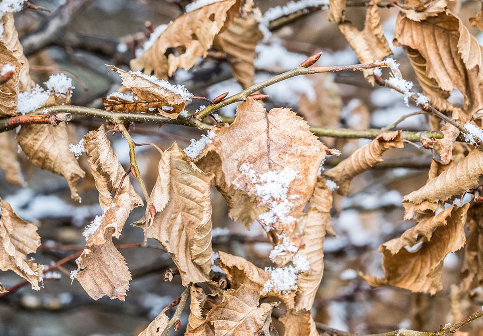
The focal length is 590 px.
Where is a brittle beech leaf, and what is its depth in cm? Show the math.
Position in the image: (184, 215)
Edge pixels: (175, 143), (193, 282)
Size in the image = √((193 − 175)² + (282 − 143)²) = 140 px
Physical size ≈ 6.1 cm
Depth = focal length × physical size / size in the image = 590 × 6.1 / 140 = 25.7 cm
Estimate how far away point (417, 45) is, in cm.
30.6
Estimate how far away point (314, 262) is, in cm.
27.9
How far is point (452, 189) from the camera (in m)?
0.274
